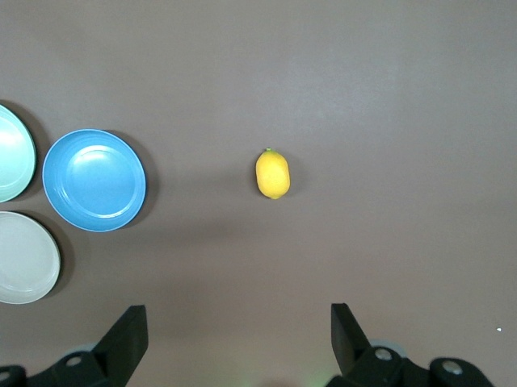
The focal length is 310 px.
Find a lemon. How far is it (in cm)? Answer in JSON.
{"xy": [273, 181], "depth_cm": 54.6}
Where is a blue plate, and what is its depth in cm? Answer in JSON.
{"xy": [94, 176], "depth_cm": 60.6}
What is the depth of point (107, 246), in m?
0.641
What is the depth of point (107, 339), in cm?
11.7
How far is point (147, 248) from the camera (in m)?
0.639
